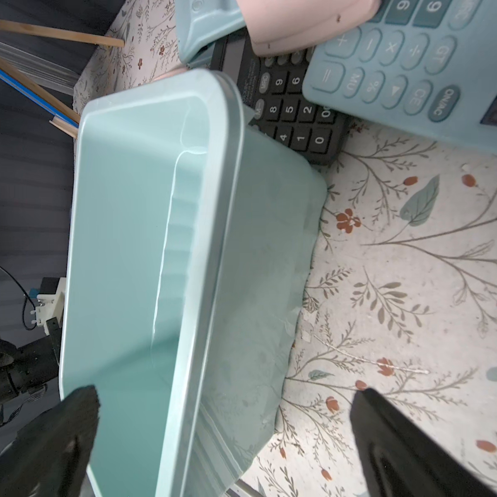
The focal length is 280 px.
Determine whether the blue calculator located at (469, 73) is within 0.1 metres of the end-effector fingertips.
no
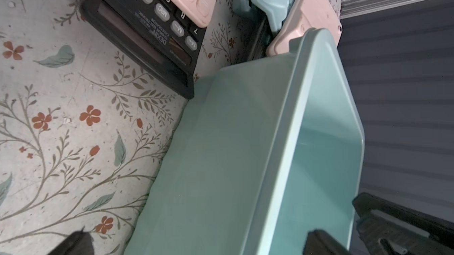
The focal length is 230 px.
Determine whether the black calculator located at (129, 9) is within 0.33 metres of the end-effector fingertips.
yes
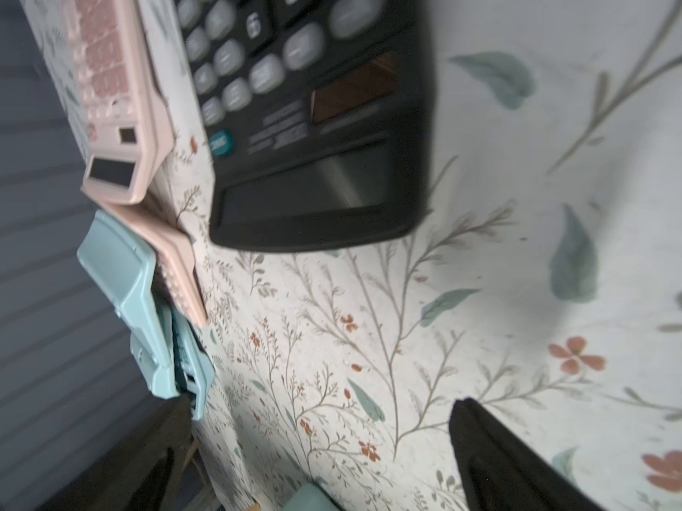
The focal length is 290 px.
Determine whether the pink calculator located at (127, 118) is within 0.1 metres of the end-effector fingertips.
no
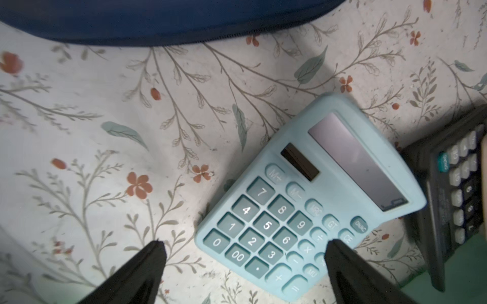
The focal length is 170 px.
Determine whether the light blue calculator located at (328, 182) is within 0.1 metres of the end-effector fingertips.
yes
